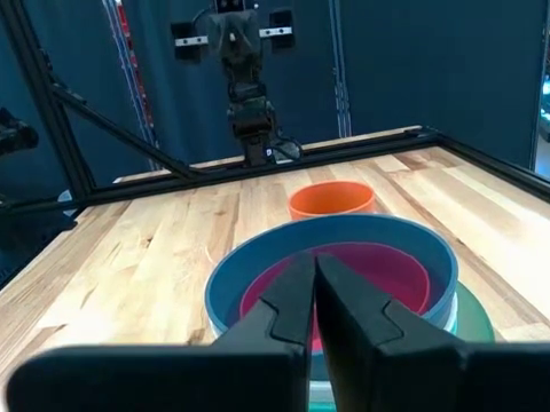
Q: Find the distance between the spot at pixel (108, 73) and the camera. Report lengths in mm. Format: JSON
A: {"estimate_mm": 1364}
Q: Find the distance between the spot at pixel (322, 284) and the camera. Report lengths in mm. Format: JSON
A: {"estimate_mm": 88}
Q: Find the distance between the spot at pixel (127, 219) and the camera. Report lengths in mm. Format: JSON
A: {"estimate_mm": 662}
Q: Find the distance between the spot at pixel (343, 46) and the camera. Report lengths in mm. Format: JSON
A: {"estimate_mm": 1407}
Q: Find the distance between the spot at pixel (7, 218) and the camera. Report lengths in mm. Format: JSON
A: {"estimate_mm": 714}
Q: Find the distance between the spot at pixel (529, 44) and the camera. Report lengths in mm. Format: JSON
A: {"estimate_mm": 1393}
